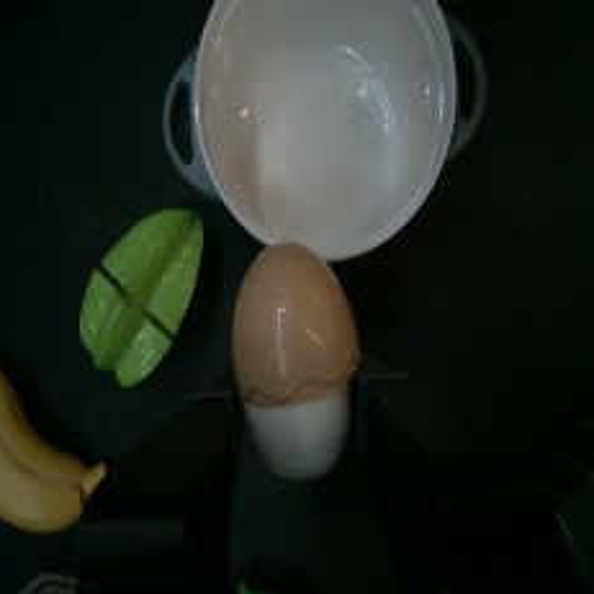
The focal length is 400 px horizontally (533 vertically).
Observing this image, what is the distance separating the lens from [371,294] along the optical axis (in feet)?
0.758

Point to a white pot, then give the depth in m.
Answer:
(330, 109), 0.234 m

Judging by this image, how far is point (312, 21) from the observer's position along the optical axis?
226mm

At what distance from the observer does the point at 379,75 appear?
0.747 feet

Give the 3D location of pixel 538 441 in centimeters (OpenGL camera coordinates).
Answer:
(13.4, -6.0, -22.4)

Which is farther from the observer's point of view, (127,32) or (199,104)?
(127,32)

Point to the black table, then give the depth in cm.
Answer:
(536,289), 22.9 cm

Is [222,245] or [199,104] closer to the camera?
[199,104]

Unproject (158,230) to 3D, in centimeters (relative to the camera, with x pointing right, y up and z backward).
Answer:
(-7.1, 2.5, -20.3)

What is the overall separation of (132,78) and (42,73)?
0.057m

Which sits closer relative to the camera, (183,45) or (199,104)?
(199,104)

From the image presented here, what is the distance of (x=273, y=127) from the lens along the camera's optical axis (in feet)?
0.771

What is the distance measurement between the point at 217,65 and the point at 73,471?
176 mm

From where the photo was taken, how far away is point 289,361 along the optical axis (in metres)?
0.116

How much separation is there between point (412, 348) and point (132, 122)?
0.631 feet

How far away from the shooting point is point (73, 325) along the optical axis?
0.769 ft

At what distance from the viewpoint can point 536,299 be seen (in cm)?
22.8

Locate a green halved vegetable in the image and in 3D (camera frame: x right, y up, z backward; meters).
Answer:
[142, 294], at (-0.076, 0.001, -0.197)

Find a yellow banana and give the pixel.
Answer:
[19,453]

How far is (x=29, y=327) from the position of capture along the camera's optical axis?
0.770ft

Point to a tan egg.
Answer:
(294, 325)

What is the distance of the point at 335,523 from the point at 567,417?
13.6 cm
